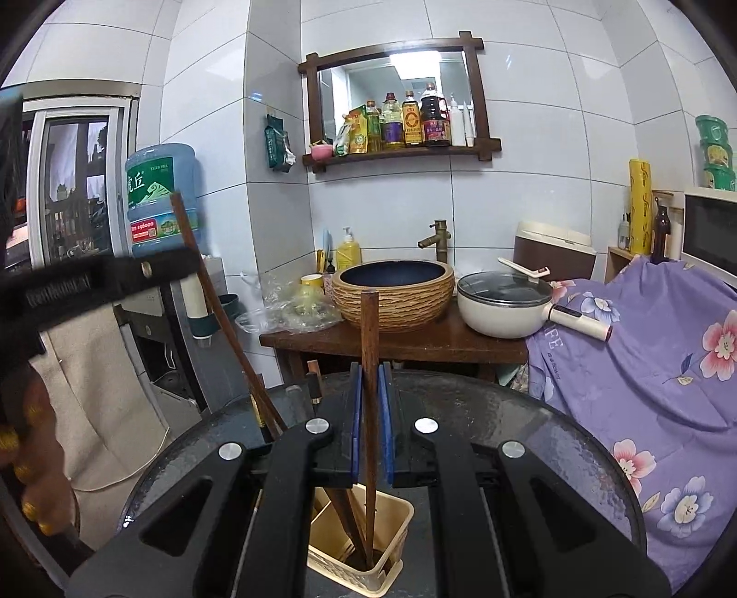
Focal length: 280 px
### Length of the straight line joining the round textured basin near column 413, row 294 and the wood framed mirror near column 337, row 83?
0.968 m

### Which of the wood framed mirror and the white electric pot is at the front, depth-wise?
the white electric pot

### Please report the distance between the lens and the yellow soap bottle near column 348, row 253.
1.100 m

